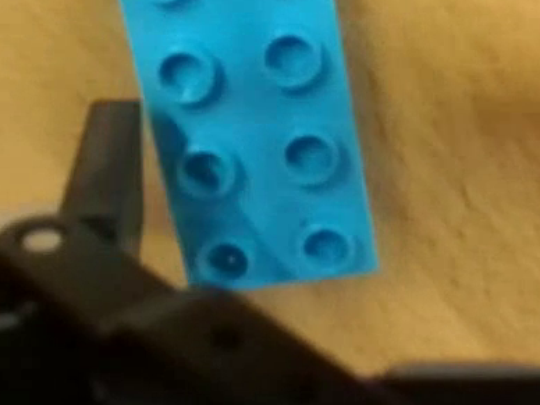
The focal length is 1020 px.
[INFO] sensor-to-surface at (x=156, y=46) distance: 153mm.
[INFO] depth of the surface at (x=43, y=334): 107mm.
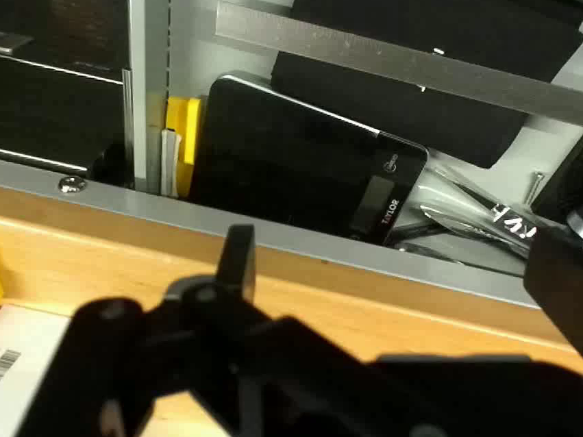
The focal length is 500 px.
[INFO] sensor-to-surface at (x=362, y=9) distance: 368mm.
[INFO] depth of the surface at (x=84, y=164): 435mm.
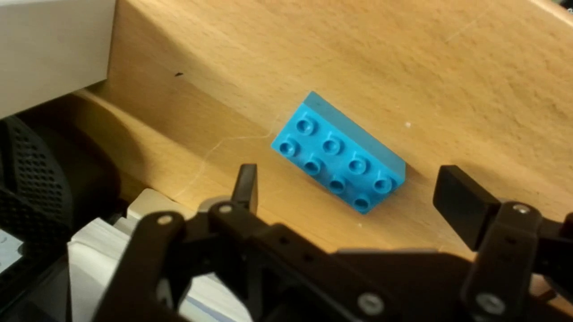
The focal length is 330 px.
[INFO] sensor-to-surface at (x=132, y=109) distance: 214mm.
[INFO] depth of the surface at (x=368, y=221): 202mm.
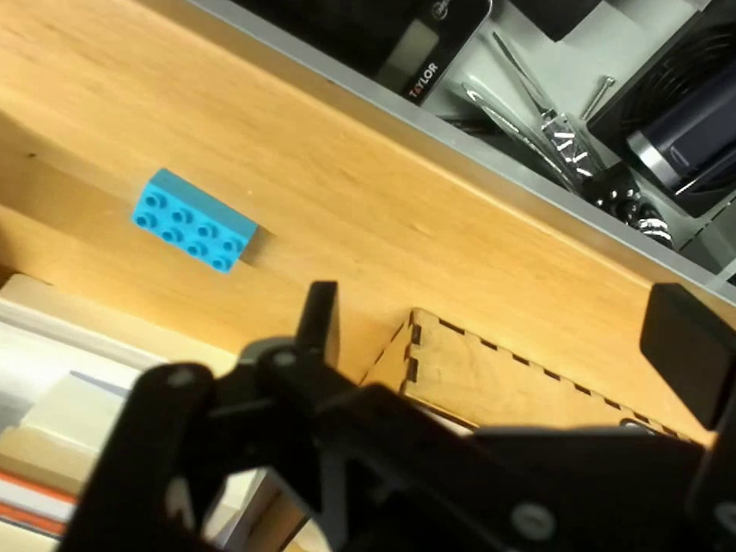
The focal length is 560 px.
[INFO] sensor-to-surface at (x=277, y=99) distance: 297mm.
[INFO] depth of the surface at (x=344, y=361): 401mm.
